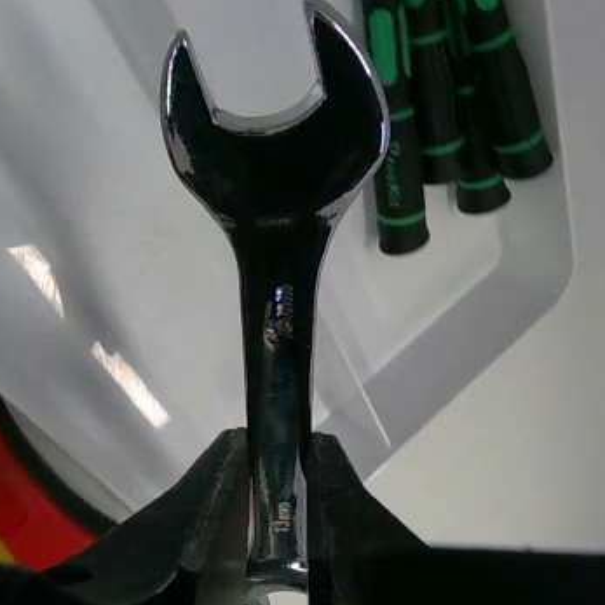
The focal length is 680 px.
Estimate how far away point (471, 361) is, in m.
0.270
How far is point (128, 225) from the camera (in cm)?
18.9
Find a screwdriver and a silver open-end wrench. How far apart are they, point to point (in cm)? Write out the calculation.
Screwdriver: pixel (522, 149), depth ≈ 22.7 cm
Silver open-end wrench: pixel (278, 180), depth ≈ 10.2 cm
Gap across the image ≈ 9.0 cm
Depth gap = 22.7 − 10.2 = 12.5 cm
Distance = √(gap across the image² + depth gap²) = √(9.0² + 12.5²) = 15.4 cm
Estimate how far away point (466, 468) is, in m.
0.369
